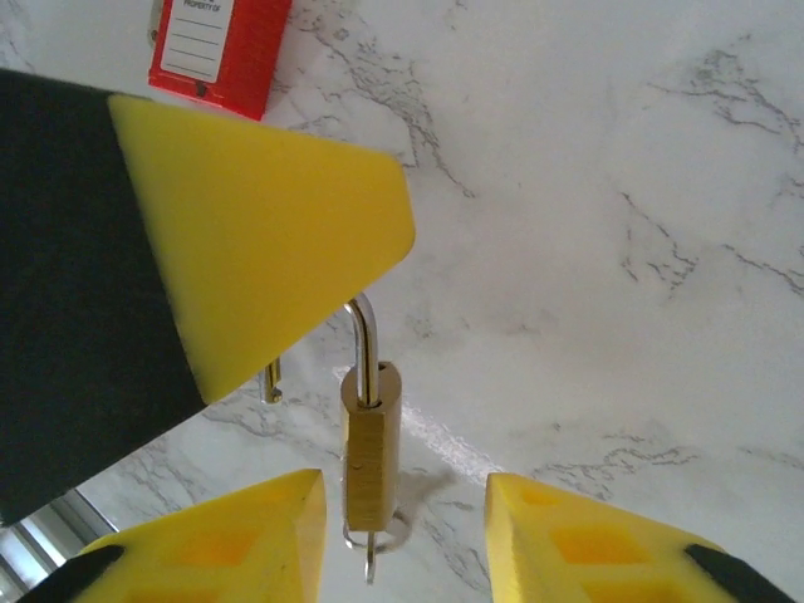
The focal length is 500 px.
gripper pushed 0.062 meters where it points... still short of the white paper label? Yes.
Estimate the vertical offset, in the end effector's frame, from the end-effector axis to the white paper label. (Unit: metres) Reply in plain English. Jog 0.090 meters up.
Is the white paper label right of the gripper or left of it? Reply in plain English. From what I can see, left.
